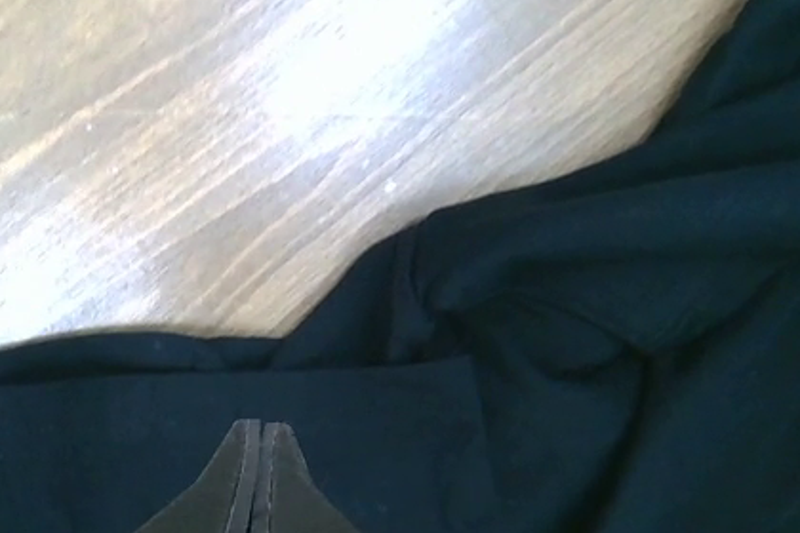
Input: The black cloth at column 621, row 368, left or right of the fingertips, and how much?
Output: right by 114 mm
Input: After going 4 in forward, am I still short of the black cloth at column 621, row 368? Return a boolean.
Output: false
